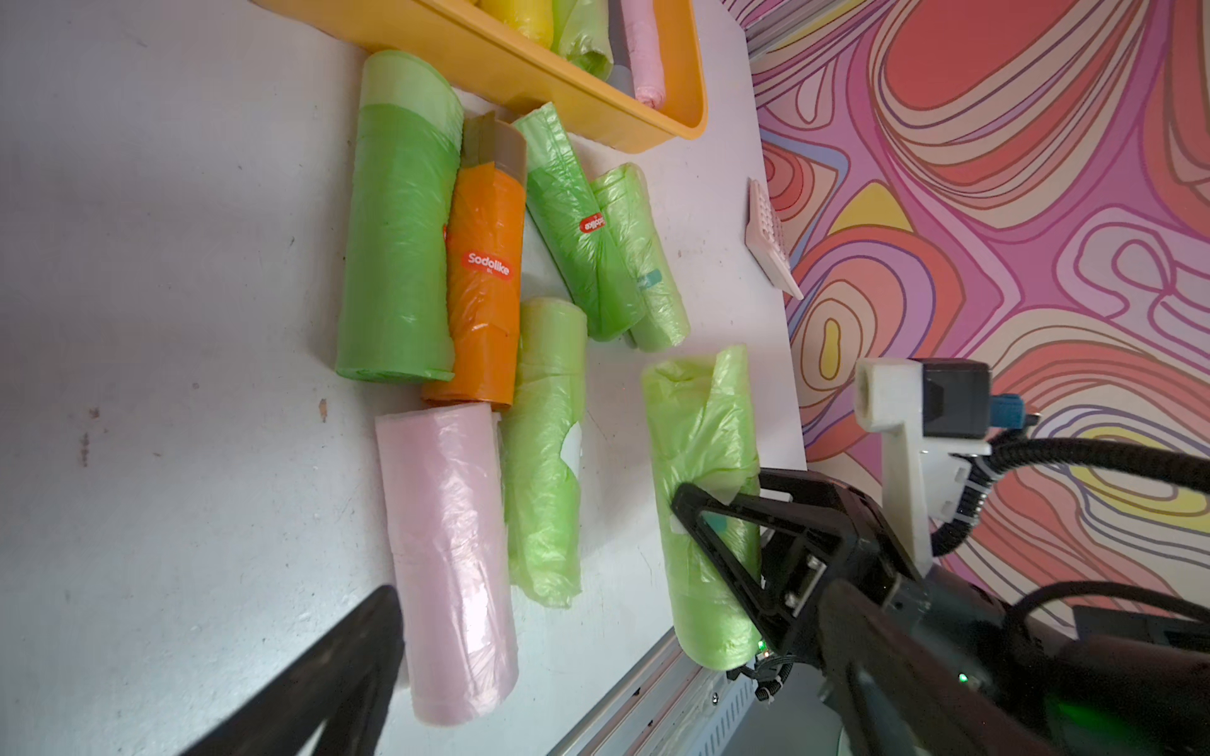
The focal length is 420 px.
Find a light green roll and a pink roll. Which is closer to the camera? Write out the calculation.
Light green roll: at (619, 190), depth ≈ 30.6 cm
Pink roll: at (435, 445), depth ≈ 18.5 cm
Compare the depths: 18.5 < 30.6
Closer to the camera: pink roll
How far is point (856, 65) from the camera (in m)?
0.651
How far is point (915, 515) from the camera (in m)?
0.192
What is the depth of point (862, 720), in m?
0.079
